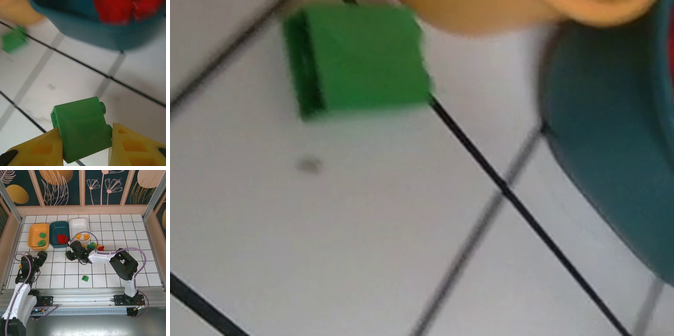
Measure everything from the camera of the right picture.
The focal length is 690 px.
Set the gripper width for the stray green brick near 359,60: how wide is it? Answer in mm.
40 millimeters
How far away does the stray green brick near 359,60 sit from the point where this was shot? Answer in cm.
20.0 centimeters
